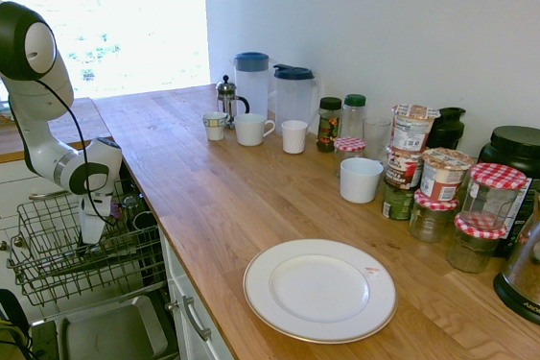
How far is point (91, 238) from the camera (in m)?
0.95
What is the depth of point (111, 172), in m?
0.95
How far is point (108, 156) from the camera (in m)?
0.92
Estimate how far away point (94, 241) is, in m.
0.96
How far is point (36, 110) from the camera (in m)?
0.68
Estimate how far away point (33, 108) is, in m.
0.67
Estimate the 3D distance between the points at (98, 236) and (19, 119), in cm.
32.7
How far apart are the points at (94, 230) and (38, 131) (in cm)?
26.6
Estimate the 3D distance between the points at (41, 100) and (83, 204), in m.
0.32
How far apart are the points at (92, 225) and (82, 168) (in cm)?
16.1
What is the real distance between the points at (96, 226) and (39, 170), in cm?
18.2
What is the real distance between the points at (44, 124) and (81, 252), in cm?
38.1
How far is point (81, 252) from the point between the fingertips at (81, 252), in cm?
1.3
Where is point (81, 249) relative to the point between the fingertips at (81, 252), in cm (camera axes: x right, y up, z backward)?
0.9, 1.0, 1.8
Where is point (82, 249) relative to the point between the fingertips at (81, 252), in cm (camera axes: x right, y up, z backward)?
1.1, 1.0, 1.7
